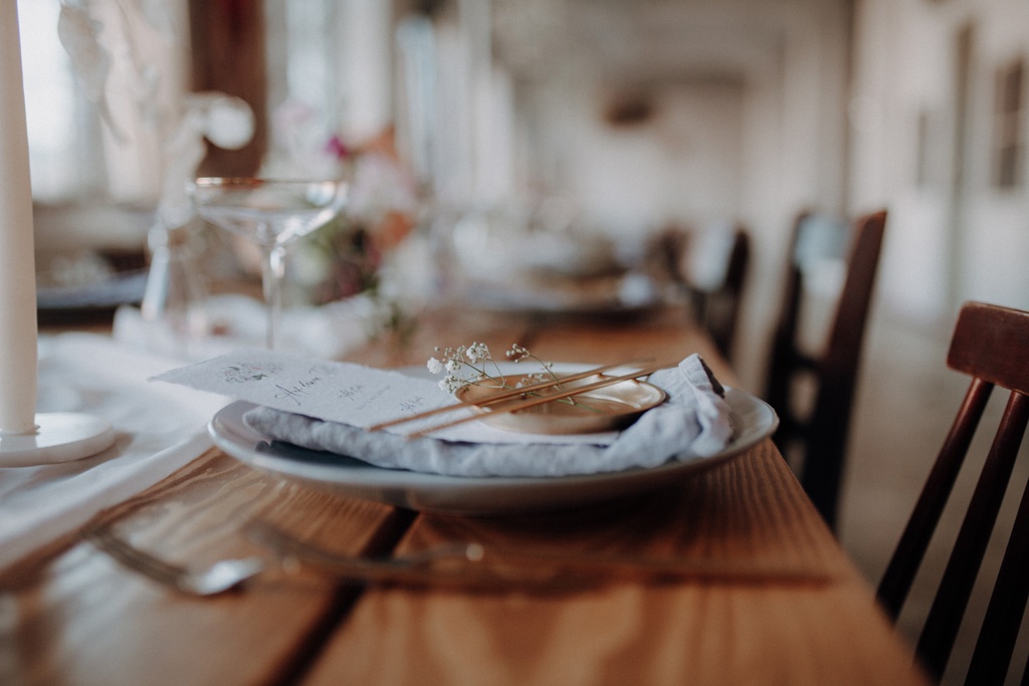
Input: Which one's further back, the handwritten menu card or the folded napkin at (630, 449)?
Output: the handwritten menu card
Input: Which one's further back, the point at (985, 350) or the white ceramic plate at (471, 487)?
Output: the point at (985, 350)
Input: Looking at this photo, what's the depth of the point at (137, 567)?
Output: about 19.2 inches
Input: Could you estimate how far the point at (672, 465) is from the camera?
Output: about 20.3 inches
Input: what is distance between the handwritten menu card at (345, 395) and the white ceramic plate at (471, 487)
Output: about 5.1 inches
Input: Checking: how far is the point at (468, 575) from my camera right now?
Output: about 18.7 inches
